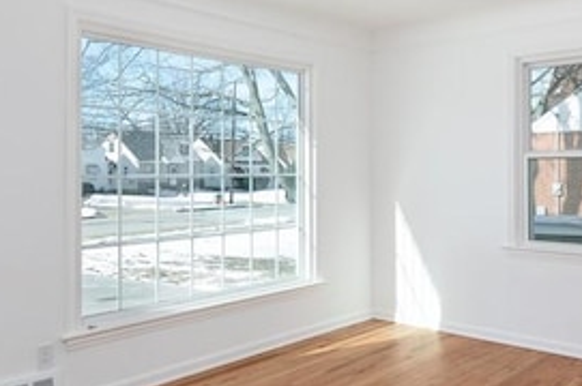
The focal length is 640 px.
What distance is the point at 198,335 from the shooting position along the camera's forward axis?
3986 mm

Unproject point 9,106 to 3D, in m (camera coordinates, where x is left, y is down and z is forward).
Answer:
(1.37, -0.43, 3.09)

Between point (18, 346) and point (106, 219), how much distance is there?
2.56 feet

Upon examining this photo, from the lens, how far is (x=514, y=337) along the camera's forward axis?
4.50 m

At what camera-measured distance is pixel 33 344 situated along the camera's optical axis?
324 cm

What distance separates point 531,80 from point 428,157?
94 cm

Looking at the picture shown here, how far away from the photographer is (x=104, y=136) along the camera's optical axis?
11.6ft

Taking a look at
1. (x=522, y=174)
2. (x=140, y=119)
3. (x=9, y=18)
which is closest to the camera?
(x=9, y=18)

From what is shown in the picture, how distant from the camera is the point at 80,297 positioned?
11.3 feet

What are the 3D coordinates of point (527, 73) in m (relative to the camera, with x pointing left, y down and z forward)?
(-1.68, -0.85, 4.47)

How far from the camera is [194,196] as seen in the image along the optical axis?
399 cm

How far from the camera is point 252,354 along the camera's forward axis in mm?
4299

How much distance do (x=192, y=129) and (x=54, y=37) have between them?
3.35 ft

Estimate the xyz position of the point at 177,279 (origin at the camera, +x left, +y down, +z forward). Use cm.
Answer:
(70, 53, 395)

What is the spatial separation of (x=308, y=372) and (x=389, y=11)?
8.32ft

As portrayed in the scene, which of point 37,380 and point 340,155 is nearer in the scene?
point 37,380

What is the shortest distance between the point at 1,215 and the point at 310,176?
2299 mm

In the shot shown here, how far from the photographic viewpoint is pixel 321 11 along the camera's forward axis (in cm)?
451

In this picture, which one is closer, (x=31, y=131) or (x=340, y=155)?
(x=31, y=131)

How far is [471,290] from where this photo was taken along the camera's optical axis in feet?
15.4

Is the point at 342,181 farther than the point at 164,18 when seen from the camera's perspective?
Yes

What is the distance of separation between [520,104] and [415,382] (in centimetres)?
208

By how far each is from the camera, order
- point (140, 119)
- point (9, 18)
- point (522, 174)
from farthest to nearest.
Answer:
point (522, 174) → point (140, 119) → point (9, 18)
